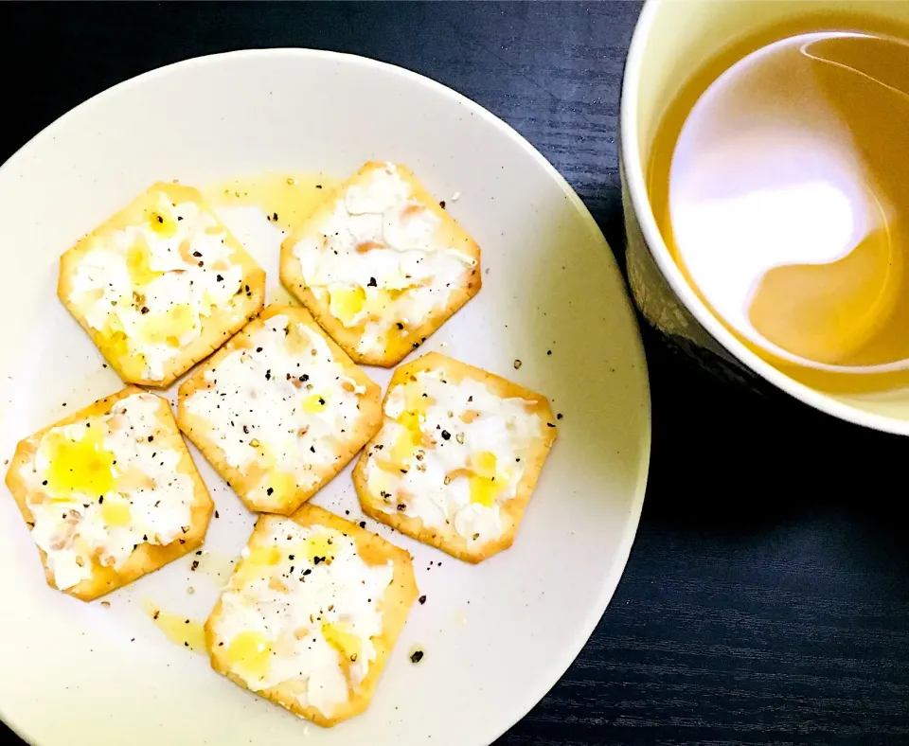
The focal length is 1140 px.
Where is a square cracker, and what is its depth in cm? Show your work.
Position in the image: (291, 580)
Endpoints: (298, 715), (329, 512)
Size in the image = sqrt((329 - 298)^2 + (715 - 512)^2) = 205 px
Actual size: about 5.5 cm
Distance = focal length * actual size / size in the image = 1140 * 5.5 / 205 = 30.6 cm
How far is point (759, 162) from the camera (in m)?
0.28
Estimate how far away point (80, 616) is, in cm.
30.9
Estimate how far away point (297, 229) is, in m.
0.32
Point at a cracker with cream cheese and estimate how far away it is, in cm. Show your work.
Position in the image: (311, 613)
Endpoints: (268, 699), (357, 526)
Size in the image = sqrt((357 - 268)^2 + (699 - 526)^2) = 195 px
Actual size: about 5.3 cm
Distance = focal length * actual size / size in the image = 1140 * 5.3 / 195 = 31.0 cm
